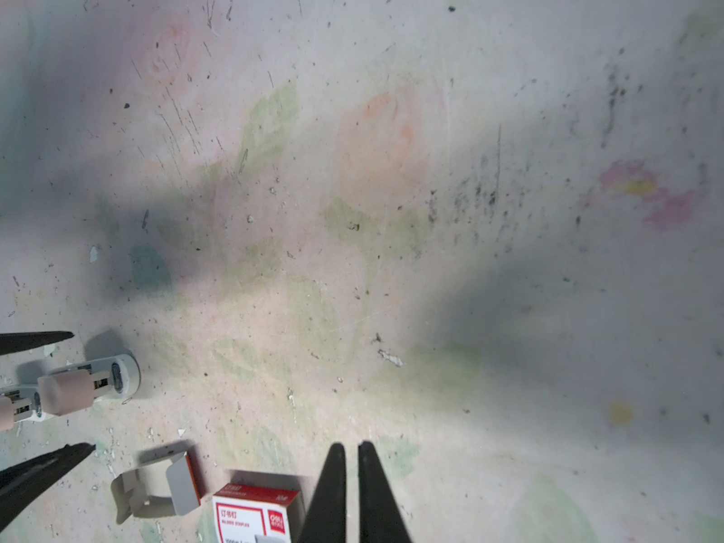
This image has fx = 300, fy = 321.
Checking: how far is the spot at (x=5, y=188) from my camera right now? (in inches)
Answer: 10
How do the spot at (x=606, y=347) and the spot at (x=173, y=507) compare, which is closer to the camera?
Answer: spot at (x=606, y=347)
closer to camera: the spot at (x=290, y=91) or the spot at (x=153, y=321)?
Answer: spot at (x=290, y=91)
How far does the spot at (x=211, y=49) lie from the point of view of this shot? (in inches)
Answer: 7
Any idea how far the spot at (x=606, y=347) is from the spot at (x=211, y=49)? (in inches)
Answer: 9
